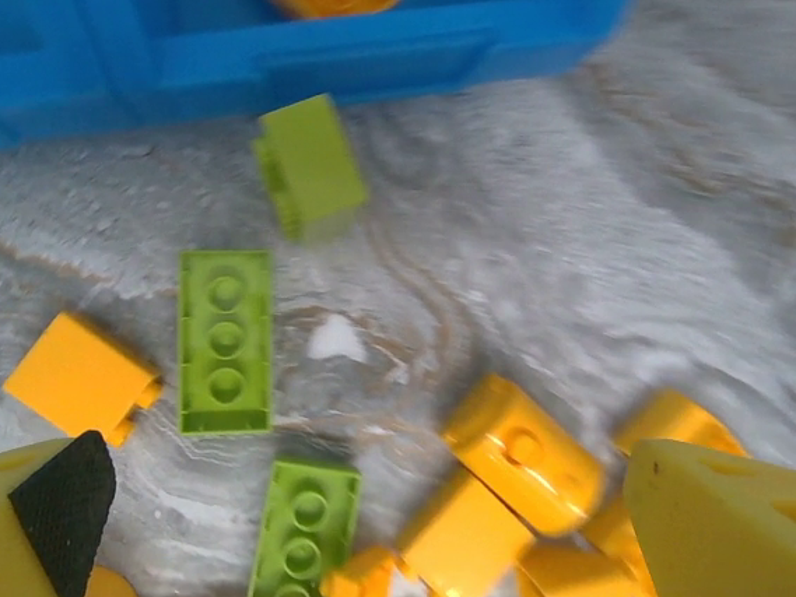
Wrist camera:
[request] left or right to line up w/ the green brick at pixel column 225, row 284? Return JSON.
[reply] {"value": "left"}
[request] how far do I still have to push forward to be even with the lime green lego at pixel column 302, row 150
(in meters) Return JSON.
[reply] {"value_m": 0.078}
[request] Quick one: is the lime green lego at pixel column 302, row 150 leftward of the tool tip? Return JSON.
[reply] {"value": true}
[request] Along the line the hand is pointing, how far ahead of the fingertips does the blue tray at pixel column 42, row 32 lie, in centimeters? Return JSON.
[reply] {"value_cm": 7.8}
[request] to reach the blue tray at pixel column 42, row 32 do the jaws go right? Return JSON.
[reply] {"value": false}
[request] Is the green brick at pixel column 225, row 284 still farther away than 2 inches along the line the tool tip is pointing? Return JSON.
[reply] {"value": true}
